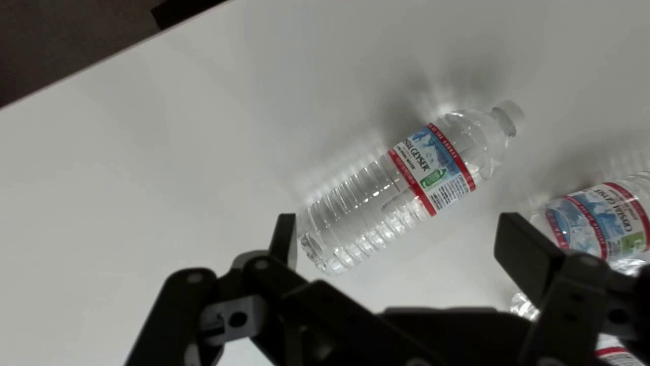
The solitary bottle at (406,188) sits 28.2 centimetres from the camera.
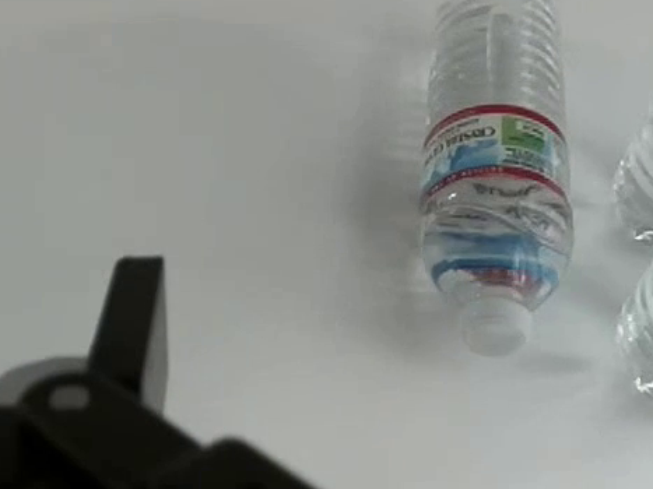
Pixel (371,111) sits 51.5 centimetres from the camera.
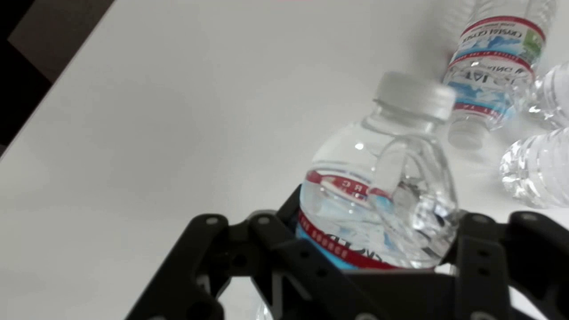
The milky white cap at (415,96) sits 13.2 centimetres from the camera.
